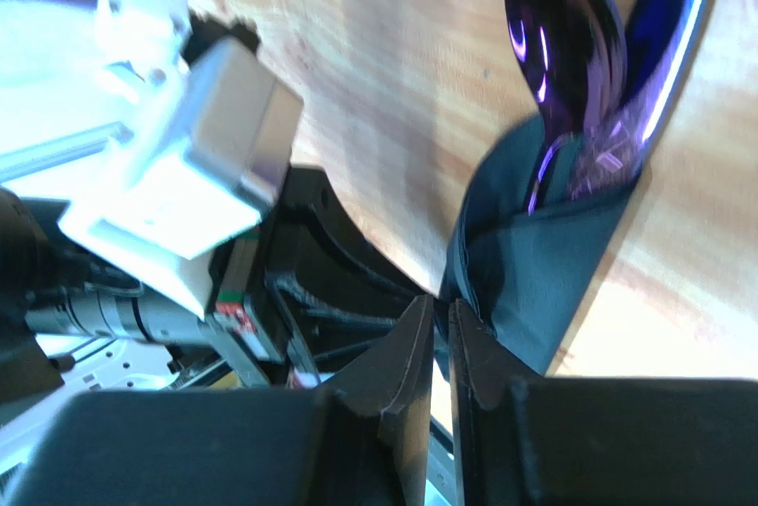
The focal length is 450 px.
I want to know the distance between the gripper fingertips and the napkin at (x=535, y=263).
0.045 m

